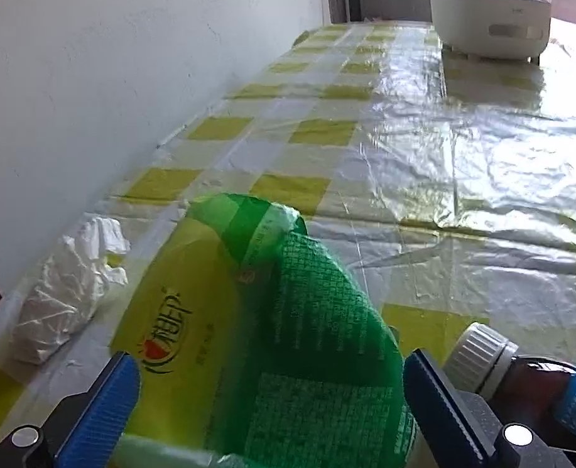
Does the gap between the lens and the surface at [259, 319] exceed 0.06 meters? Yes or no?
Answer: Yes.
